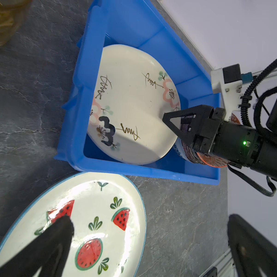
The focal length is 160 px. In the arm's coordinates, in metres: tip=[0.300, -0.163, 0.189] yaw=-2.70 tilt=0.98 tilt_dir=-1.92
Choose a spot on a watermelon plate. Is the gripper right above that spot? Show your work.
Watermelon plate: at (94, 206)
Spot straight below the gripper: (59, 194)
Error right in the picture ≈ 0.051 m
Error up in the picture ≈ -0.023 m
Picture right, in the arm's axes = (cos(yaw), sin(yaw)) = (cos(-2.70), sin(-2.70)) = (-0.904, -0.427)
Picture up, in the arm's axes = (-sin(yaw), cos(yaw)) = (0.427, -0.904)
Move = error right × picture right + error up × picture up = 0.051 × (-0.904, -0.427) + (-0.023) × (0.427, -0.904) = (-0.056, -0.001) m
Goal = tip + move = (0.300, -0.163) + (-0.056, -0.001) = (0.244, -0.164) m
Distance to move = √((-0.056)² + (-0.001)²) = 0.056 m
Lined up (within 0.02 m)? 0.056 ≥ 0.02, so no
